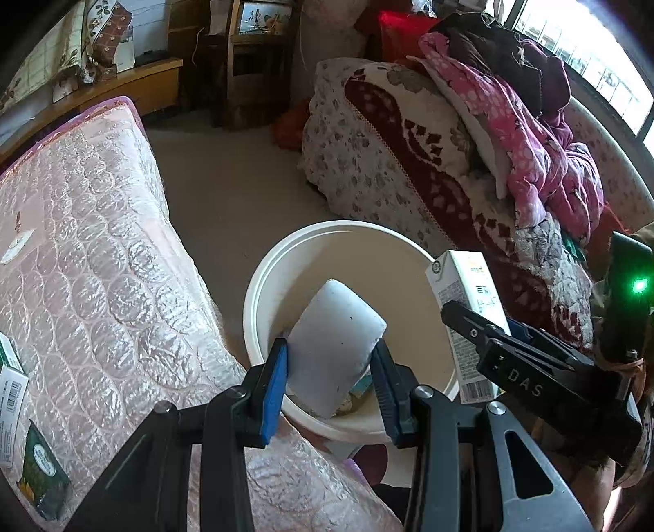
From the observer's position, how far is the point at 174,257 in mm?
158

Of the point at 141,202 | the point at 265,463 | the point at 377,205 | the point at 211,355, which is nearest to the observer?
the point at 265,463

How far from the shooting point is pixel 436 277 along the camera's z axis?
0.612 feet

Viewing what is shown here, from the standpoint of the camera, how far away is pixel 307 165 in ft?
2.688

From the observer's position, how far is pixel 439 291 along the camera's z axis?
0.606ft

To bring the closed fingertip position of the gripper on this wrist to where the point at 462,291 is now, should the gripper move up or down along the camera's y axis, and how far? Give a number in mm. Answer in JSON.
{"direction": "up", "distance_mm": 27}

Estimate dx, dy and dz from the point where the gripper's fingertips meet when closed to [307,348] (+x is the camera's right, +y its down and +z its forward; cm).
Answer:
(-0.8, -0.4, -1.8)

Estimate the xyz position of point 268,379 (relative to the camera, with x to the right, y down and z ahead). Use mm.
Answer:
(-22, 37, 88)

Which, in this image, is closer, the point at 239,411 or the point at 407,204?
the point at 239,411

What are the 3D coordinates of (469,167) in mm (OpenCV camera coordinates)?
(309, -244, 439)

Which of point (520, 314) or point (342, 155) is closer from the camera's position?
point (520, 314)

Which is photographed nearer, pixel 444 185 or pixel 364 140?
pixel 444 185

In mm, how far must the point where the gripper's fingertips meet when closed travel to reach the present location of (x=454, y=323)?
95

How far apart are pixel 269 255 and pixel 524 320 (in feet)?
1.591

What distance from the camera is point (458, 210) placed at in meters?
0.425

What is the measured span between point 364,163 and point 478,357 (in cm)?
57.0

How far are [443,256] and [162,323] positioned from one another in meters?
0.201

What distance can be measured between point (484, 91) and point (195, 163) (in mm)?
1024

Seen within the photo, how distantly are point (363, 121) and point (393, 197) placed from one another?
7.98 inches

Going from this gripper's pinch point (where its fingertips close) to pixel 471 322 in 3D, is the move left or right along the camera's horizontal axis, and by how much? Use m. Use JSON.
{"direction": "right", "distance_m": 0.095}

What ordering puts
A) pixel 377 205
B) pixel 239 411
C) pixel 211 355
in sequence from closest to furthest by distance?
1. pixel 239 411
2. pixel 211 355
3. pixel 377 205

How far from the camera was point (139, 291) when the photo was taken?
0.419 feet

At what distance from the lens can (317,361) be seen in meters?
0.110

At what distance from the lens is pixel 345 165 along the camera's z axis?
2.176 ft

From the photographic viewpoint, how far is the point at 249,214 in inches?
30.61

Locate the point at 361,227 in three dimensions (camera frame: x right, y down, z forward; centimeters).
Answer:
(4.6, -7.0, 32.1)

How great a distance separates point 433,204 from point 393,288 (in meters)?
0.214
